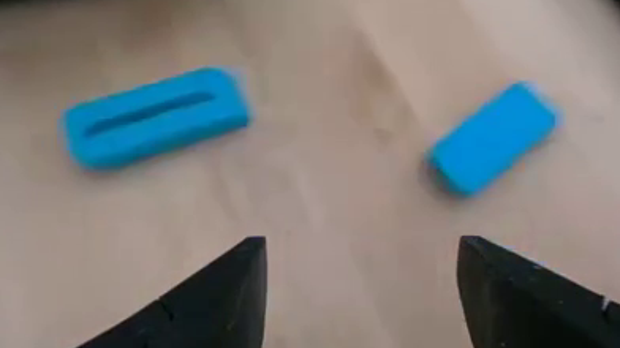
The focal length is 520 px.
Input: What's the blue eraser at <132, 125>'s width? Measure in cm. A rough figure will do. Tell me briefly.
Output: Side to side, the width of the blue eraser at <132, 125> is about 2 centimeters.
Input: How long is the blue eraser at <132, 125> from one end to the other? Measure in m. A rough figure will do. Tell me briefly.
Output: The overall length of the blue eraser at <132, 125> works out to 0.06 meters.
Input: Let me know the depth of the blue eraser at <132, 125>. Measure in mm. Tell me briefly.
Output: The blue eraser at <132, 125> lies at roughly 169 millimeters from the camera.
